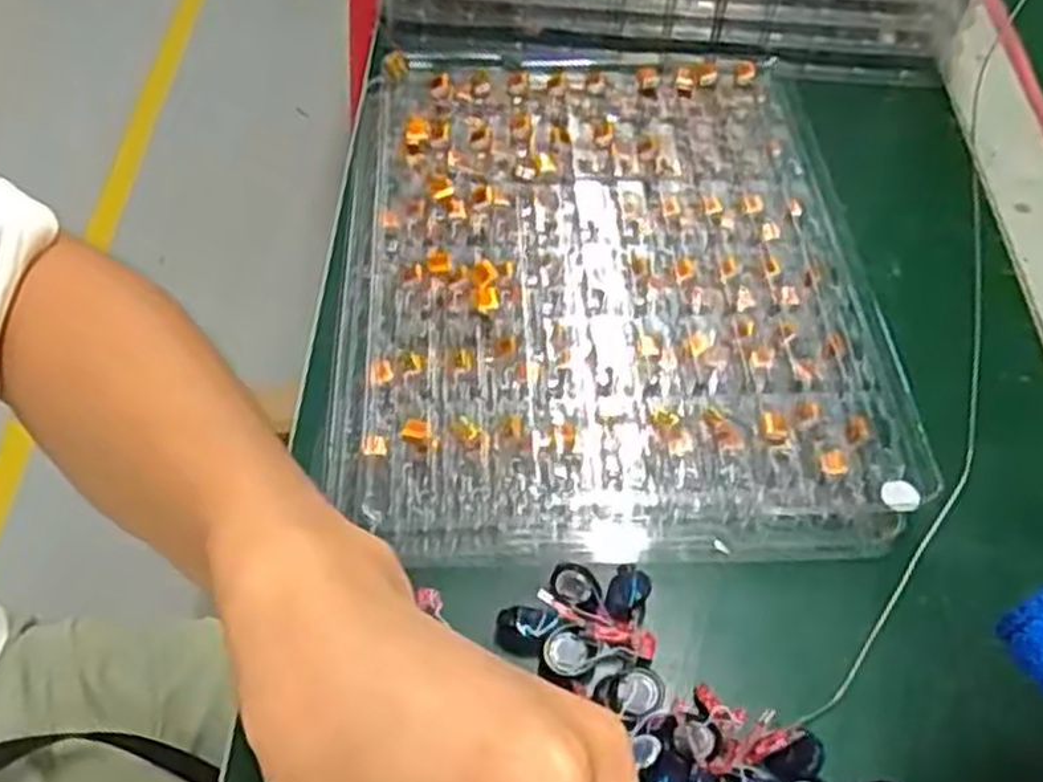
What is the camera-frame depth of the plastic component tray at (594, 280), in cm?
37.2
